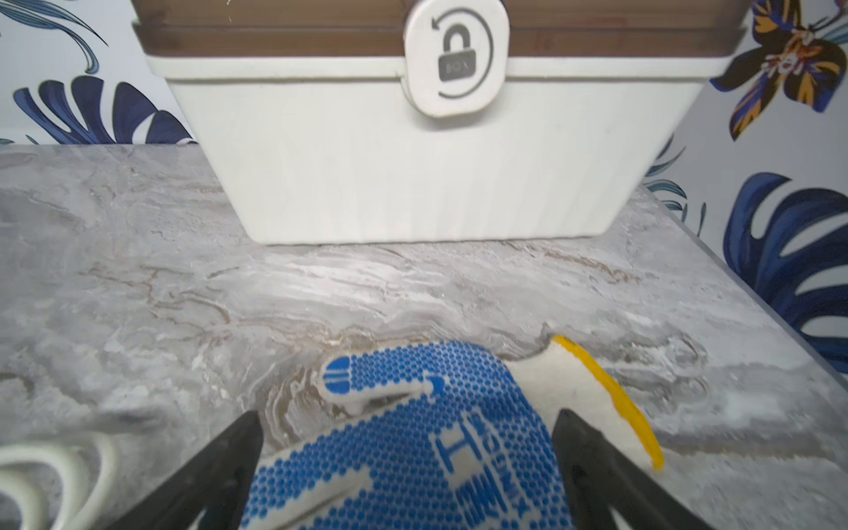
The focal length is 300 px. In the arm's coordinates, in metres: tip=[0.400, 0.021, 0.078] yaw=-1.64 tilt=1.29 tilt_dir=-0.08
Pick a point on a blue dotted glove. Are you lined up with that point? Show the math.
Blue dotted glove: at (448, 462)
Where the gripper would land if lowered vertically: (410, 485)
Offset right in the picture ~ 0.018 m
Offset up in the picture ~ 0.008 m
Picture right, in the arm's axes = (cos(yaw), sin(yaw)) = (cos(-1.64), sin(-1.64)) = (-0.069, -0.998)
Picture up, in the arm's axes = (-sin(yaw), cos(yaw)) = (0.998, -0.069)
Move = offset right * picture right + offset up * picture up = 0.018 * (-0.069, -0.998) + 0.008 * (0.998, -0.069) = (0.007, -0.019) m
Target = tip + move = (0.400, 0.021) + (0.007, -0.019) = (0.407, 0.002) m
Distance to move = sqrt(0.007**2 + (-0.019)**2) = 0.02025 m
Lined up (within 0.02 m)? 0.02025 >= 0.02, so no
